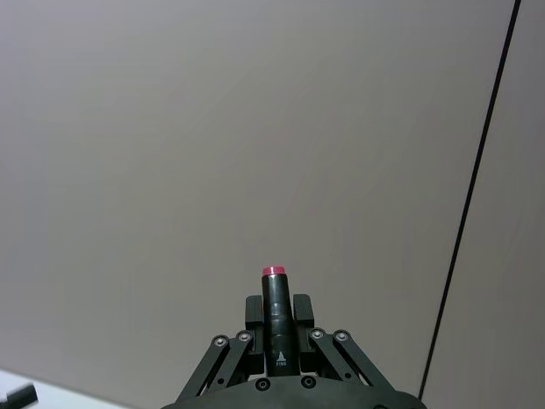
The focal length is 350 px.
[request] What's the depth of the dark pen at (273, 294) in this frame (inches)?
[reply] 5.9 inches
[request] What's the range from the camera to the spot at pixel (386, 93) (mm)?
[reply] 304 millimetres
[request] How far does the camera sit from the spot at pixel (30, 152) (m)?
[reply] 0.432 metres
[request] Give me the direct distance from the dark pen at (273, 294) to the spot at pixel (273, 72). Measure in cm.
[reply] 24.1 centimetres
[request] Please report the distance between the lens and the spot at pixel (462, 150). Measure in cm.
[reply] 30.0 centimetres
